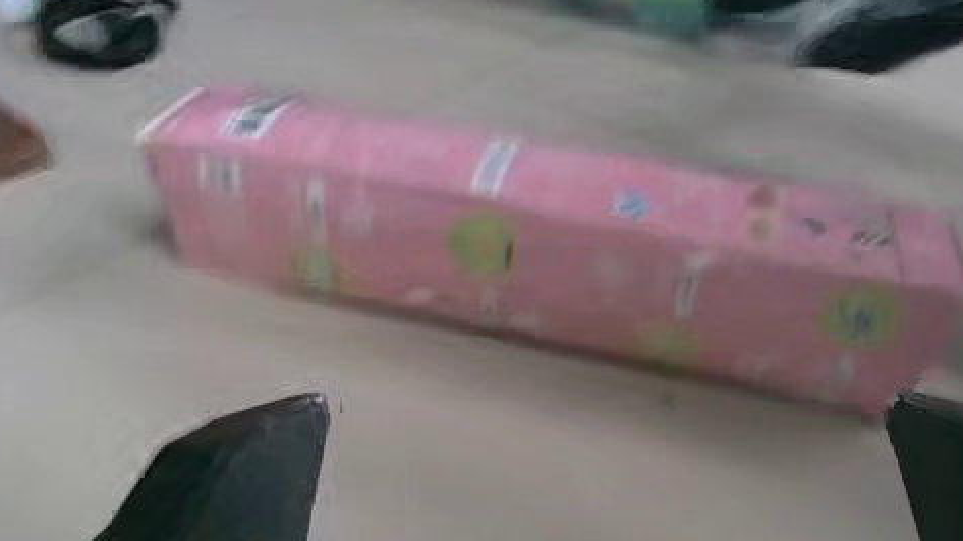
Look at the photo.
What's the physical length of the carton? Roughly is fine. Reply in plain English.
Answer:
From one end to the other, the carton is roughly 27 centimeters.
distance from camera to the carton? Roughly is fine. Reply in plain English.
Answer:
Seen from the camera, the carton lies at a depth of 25 centimeters.
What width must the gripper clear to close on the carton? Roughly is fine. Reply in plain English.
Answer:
Side to side, the width of the carton is about 6 centimeters.
